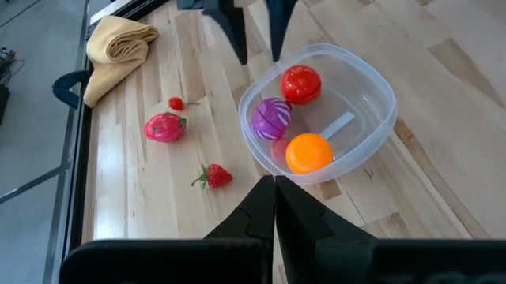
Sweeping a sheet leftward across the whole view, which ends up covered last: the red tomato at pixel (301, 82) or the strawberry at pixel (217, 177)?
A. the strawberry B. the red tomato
A

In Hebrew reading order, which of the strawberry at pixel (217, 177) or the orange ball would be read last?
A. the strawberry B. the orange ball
A

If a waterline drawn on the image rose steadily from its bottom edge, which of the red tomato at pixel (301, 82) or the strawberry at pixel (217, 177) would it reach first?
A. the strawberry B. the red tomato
A

